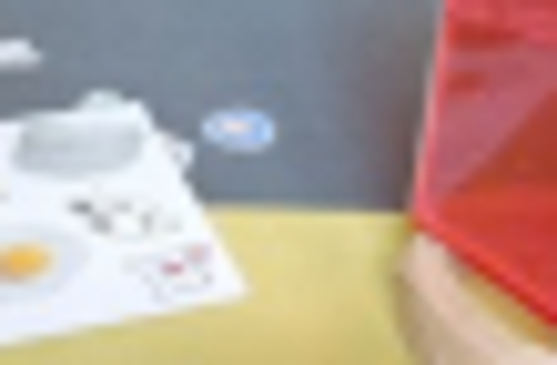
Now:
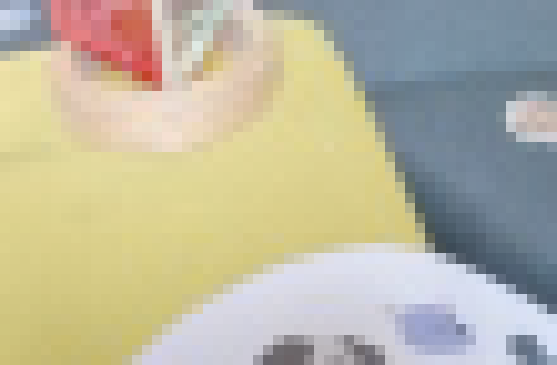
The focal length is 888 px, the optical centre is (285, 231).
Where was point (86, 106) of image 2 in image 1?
[478, 351]
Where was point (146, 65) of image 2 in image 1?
out of view
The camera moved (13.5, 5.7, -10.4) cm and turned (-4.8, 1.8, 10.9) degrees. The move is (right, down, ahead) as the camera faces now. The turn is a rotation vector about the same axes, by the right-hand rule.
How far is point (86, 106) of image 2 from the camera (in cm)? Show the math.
Match in image 1: (478, 351)
Lens distortion: small
Corrected for the turn = (478, 351) rotated by (4.8, -1.8, -10.9) degrees = (460, 240)
Parallax in x = 460 − 86 = 374 px
Pixels from centre = 460 − 285 = 175 px
Depth = (focal length × move right − pixels from centre × move ahead) ÷ parallax = (888 × 13.5 − 175 × (-10.4)) ÷ 374 = (11988 − (-1820)) ÷ 374 = 13808 ÷ 374 = 36.9 cm
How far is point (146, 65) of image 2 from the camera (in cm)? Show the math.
Match in image 1: out of view, so can't triangulate
Depth ≈ 34.9 cm
